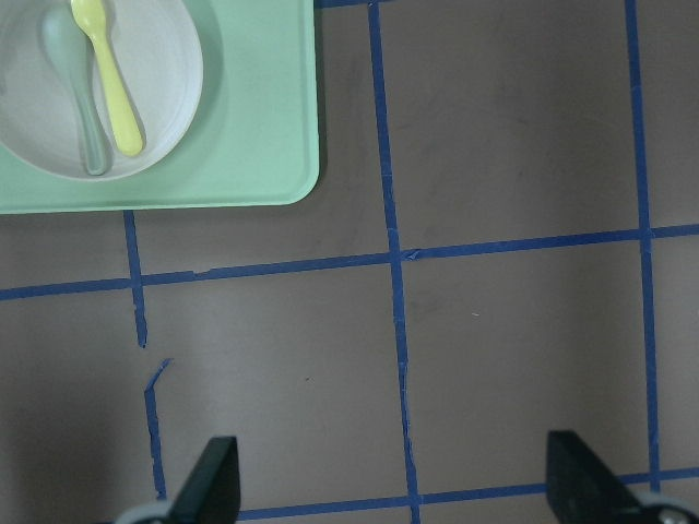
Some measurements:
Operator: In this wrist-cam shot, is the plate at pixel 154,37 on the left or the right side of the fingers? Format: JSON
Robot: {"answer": "left"}
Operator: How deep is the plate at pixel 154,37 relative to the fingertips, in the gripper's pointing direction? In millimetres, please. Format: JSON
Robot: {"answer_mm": 321}
